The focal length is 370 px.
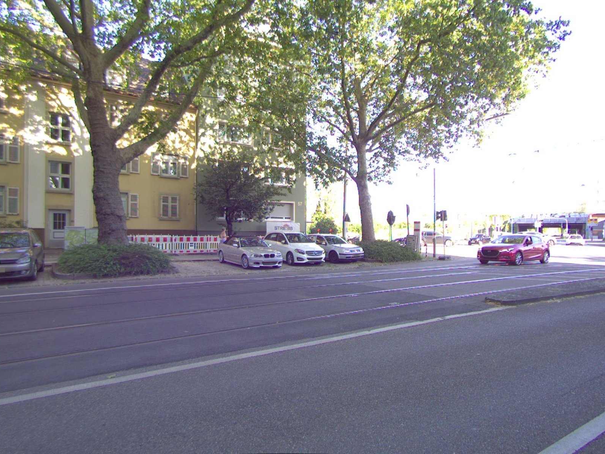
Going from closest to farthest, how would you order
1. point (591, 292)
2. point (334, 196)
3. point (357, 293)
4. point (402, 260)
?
1. point (357, 293)
2. point (591, 292)
3. point (402, 260)
4. point (334, 196)

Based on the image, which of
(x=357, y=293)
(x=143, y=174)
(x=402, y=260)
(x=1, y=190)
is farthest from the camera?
(x=143, y=174)

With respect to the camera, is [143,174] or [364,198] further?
[143,174]

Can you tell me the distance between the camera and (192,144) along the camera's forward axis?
27746mm

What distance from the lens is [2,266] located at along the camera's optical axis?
410 inches

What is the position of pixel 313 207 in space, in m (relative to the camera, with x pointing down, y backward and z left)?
(-3.54, -69.13, -2.00)

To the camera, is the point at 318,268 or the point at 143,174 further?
the point at 143,174

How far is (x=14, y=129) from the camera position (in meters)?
21.4

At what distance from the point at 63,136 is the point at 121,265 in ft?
60.4

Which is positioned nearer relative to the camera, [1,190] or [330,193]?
[1,190]

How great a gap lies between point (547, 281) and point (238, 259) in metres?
11.2

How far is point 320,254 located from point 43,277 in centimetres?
1106

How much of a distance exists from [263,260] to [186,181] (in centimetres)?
1434

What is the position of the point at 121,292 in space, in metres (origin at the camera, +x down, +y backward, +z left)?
(1.42, -8.23, 4.07)

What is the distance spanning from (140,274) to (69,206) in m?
14.0

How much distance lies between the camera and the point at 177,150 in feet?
88.8

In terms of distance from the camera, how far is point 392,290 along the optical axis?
8968 mm

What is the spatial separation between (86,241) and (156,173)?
11.5 metres

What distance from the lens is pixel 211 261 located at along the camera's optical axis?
1727 centimetres

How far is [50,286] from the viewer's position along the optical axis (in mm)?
9126

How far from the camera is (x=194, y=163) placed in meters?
27.7

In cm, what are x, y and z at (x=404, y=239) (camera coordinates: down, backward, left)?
(72, -2225, -599)

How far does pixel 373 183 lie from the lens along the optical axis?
2670cm
